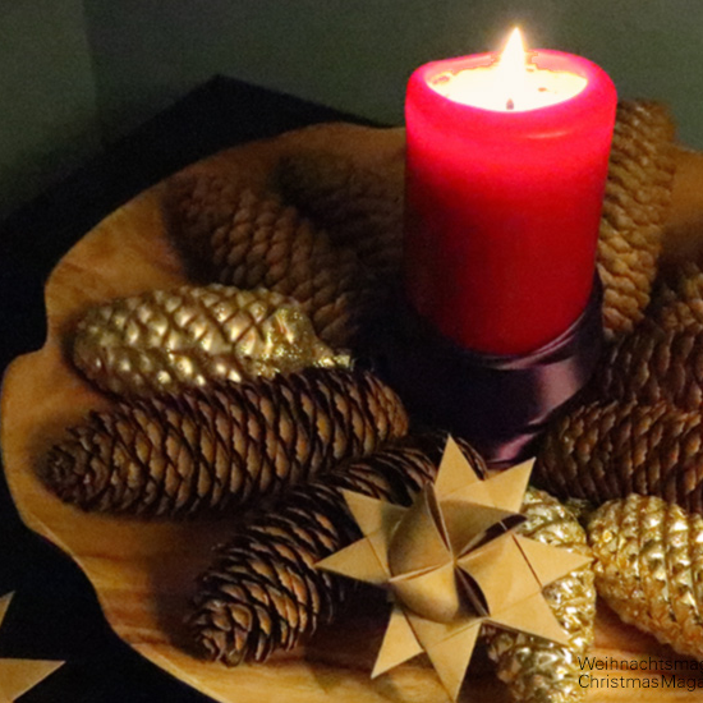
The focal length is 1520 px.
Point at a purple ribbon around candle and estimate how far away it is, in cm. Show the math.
Pixel: (488, 381)
Opposite edges: (378, 373), (586, 381)
Span in pixels = sqrt((586 - 378)**2 + (381 - 373)**2) = 208 px
Actual span ~ 7.3 cm
Depth = focal length * actual span / span in pixels = 1520 * 7.3 / 208 = 53.3 cm
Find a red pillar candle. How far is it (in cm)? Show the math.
Pixel: (504, 193)
Opposite edges: (488, 352), (519, 37)
Span in pixels = sqrt((519 - 488)**2 + (352 - 37)**2) = 317 px
Actual span ~ 10.5 cm
Depth = focal length * actual span / span in pixels = 1520 * 10.5 / 317 = 50.3 cm
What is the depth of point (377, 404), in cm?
52.1
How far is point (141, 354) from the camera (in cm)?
54.9
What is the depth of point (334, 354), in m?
0.560
